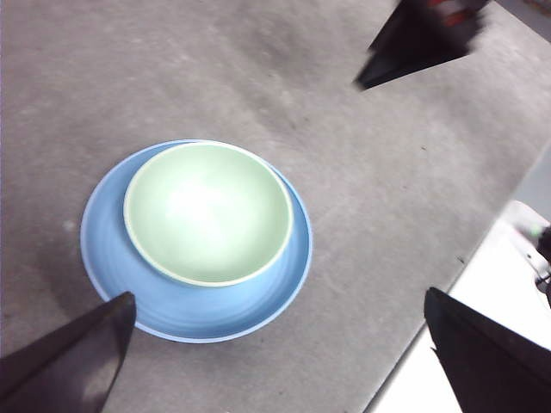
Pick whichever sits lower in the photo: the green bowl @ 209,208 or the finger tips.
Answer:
the finger tips
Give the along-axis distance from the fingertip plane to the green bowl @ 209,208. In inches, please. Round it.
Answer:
~10 inches
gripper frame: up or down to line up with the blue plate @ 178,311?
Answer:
down
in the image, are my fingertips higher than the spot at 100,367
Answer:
yes
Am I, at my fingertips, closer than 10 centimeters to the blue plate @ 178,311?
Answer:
no
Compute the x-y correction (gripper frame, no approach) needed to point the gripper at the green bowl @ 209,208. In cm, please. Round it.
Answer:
7 centimeters to the left; 6 centimeters down
